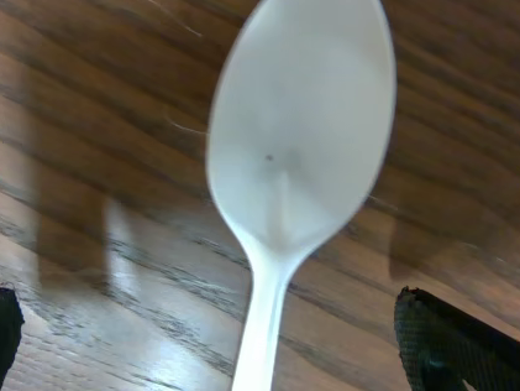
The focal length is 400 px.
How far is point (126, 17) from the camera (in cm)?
9.2
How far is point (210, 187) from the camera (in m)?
0.098
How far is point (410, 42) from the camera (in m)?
0.091
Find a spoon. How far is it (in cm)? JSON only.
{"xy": [303, 111], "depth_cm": 9.1}
